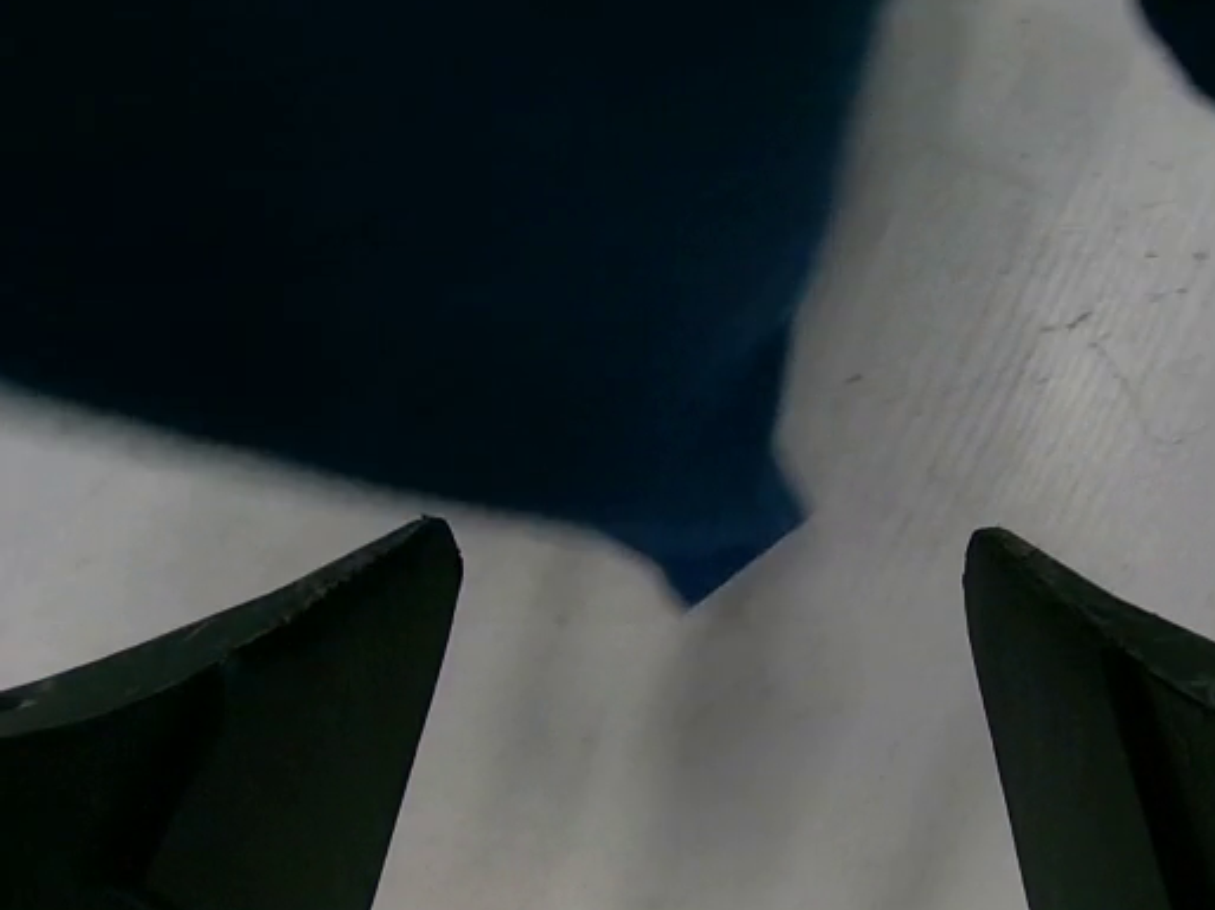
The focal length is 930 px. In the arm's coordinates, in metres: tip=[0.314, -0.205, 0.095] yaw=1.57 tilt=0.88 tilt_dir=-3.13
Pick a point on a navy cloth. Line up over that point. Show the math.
Navy cloth: pixel (421, 176)
Going straight down, the gripper lands at: (725, 511)
Error right in the picture ≈ -0.073 m
Error up in the picture ≈ 0.081 m
Picture right, in the arm's axes = (cos(yaw), sin(yaw)) = (cos(1.57), sin(1.57)) = (0.001, 1.000)
Picture up, in the arm's axes = (-sin(yaw), cos(yaw)) = (-1.000, 0.001)
Move = error right × picture right + error up × picture up = -0.073 × (0.001, 1.000) + 0.081 × (-1.000, 0.001) = (-0.081, -0.073) m
Target = tip + move = (0.314, -0.205) + (-0.081, -0.073) = (0.233, -0.278) m
Length of the move = √((-0.081)² + (-0.073)²) = 0.109 m
Already lined up (within 0.02 m)? 0.109 ≥ 0.02, so no
